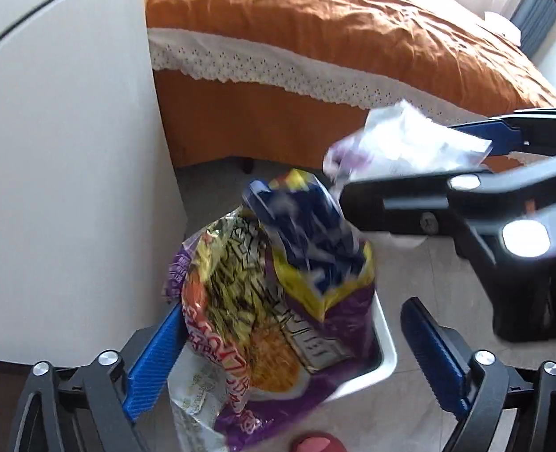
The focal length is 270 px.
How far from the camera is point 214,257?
0.096m

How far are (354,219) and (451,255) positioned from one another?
832mm

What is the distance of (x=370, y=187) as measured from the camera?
0.266 ft

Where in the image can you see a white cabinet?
(49,154)

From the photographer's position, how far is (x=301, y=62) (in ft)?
1.283

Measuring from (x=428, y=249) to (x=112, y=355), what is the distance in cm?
83.3

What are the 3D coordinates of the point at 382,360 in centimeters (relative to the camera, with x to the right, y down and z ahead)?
(13.9, 18.2, 31.7)

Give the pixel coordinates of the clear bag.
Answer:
(399, 141)

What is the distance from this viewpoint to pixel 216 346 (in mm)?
83

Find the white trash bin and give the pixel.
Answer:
(382,349)

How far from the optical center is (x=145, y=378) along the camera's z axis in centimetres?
6.7

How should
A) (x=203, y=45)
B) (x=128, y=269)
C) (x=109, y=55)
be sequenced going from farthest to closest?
(x=203, y=45), (x=128, y=269), (x=109, y=55)

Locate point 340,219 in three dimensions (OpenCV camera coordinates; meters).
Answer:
(0.022, -0.002, 0.094)

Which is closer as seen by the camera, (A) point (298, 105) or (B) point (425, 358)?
(B) point (425, 358)

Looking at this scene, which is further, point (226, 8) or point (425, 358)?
point (226, 8)

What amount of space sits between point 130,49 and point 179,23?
0.195 metres

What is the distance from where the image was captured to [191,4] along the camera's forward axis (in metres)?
0.316

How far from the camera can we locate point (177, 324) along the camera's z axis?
0.306ft

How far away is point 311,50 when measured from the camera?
0.373 m

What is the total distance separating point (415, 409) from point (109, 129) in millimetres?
822
